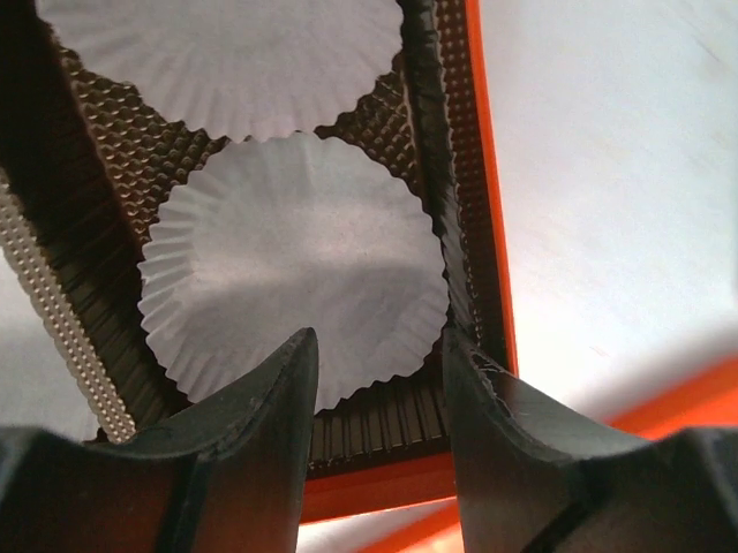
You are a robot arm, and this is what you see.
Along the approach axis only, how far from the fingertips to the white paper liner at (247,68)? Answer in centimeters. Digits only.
3.8

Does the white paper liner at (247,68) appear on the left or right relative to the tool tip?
left

